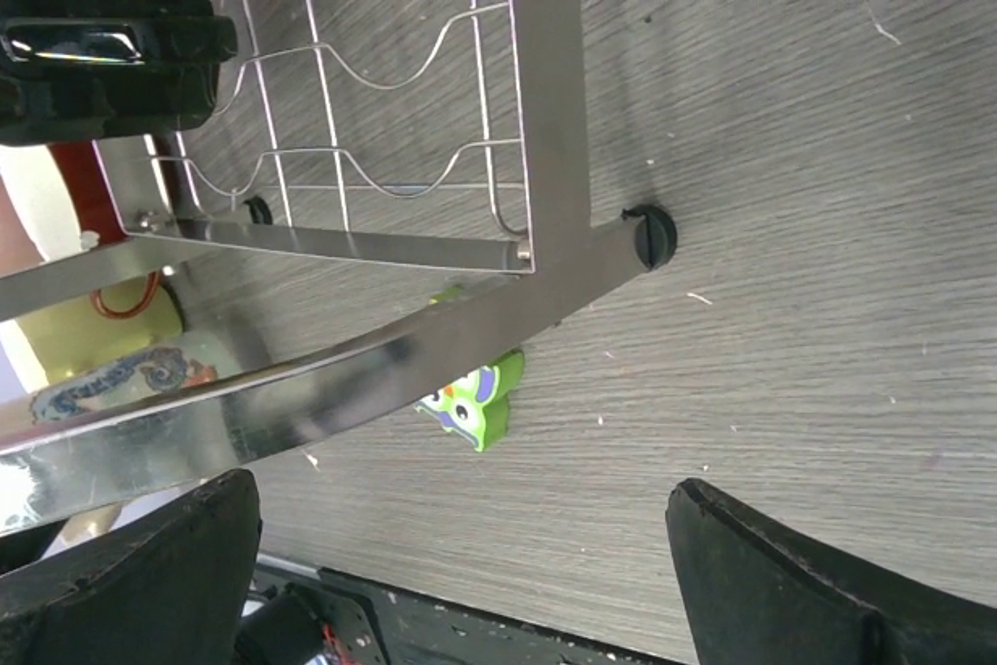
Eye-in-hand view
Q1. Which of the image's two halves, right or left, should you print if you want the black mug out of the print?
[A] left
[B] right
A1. B

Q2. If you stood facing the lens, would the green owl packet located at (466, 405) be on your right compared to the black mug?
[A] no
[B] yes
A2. A

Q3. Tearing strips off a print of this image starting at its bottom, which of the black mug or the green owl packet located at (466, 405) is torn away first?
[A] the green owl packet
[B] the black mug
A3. A

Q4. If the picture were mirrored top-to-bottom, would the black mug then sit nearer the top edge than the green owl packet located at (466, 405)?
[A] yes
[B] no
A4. B

